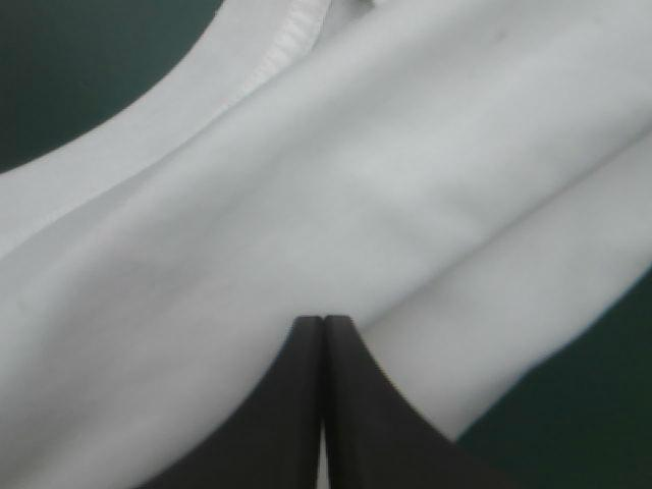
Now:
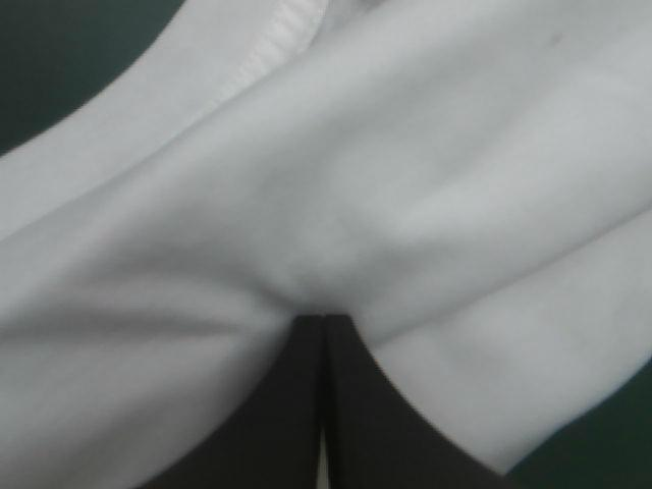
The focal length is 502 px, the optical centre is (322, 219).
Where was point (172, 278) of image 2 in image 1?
[205, 242]
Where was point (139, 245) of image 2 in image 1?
[180, 214]
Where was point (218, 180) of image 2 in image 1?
[241, 164]
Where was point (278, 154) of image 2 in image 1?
[287, 144]
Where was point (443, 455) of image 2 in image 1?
on the gripper
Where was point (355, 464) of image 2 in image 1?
on the gripper
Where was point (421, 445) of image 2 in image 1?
on the gripper
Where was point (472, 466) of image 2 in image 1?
on the gripper
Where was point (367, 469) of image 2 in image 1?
on the gripper
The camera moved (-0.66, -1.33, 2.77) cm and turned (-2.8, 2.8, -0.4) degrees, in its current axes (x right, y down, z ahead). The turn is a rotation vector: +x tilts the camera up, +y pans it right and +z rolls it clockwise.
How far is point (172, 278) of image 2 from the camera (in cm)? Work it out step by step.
Same point in image 1: (205, 242)
Lens distortion: small
Without the rotation = (205, 242) rotated by (2.8, -2.8, 0.4) degrees = (179, 217)
Disparity in y = 217 - 278 = -61 px
Pixels from centre = 217 - 219 = -2 px
Depth = (focal length * move down - pixels from centre * move ahead) / disparity = (502 * (-1.33) - (-2) * 2.77) / (-61) = (-667.66 - (-5.54)) / (-61) = -662.12 / (-61) = 10.9 cm
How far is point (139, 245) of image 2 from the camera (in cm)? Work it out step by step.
Same point in image 1: (180, 214)
Lens distortion: small
Without the rotation = (180, 214) rotated by (2.8, -2.8, 0.4) degrees = (153, 188)
Disparity in y = 188 - 245 = -57 px
Pixels from centre = 188 - 219 = -31 px
Depth = (focal length * move down - pixels from centre * move ahead) / disparity = (502 * (-1.33) - (-31) * 2.77) / (-57) = (-667.66 - (-85.87)) / (-57) = -581.79 / (-57) = 10.2 cm
